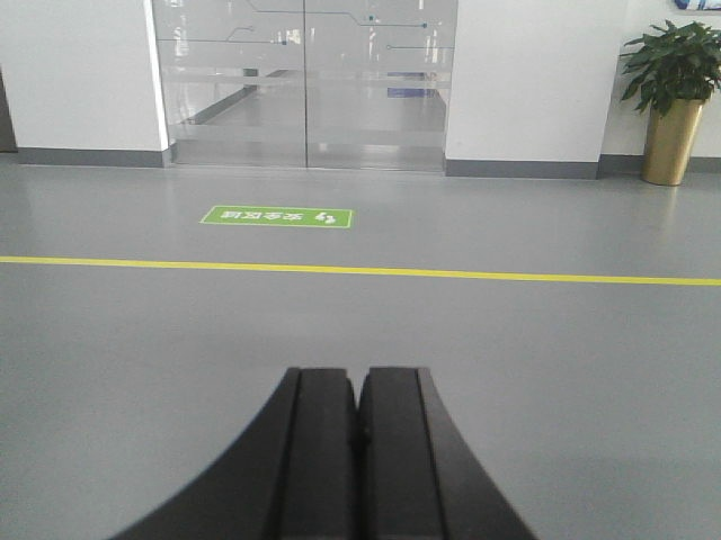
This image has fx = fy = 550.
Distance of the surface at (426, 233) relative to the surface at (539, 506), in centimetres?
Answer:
152.4 cm
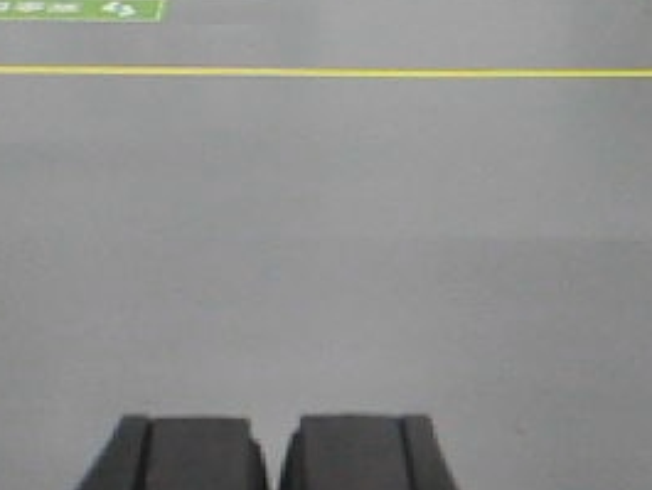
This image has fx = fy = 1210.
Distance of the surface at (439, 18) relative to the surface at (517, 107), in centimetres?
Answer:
74.9 cm
